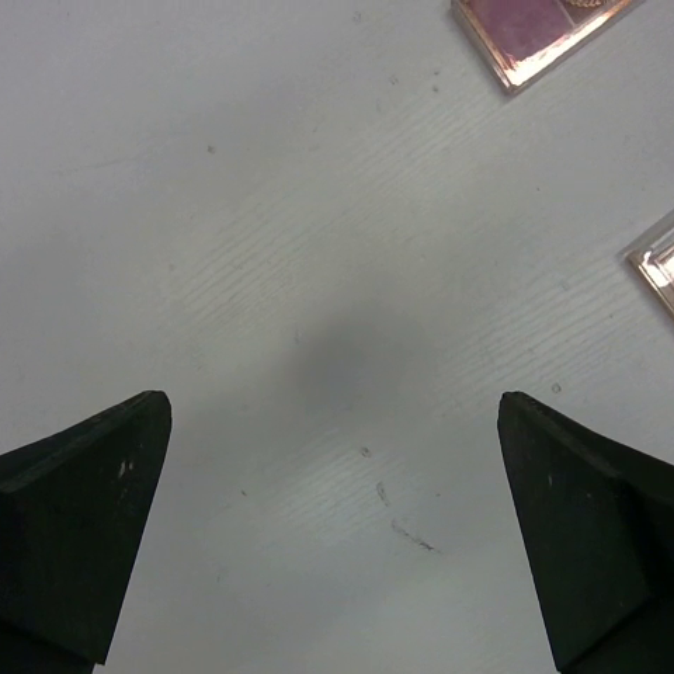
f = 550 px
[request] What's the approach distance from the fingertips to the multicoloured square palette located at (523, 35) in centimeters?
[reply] 16.1
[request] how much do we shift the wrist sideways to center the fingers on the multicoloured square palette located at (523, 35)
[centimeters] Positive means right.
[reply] +7.7
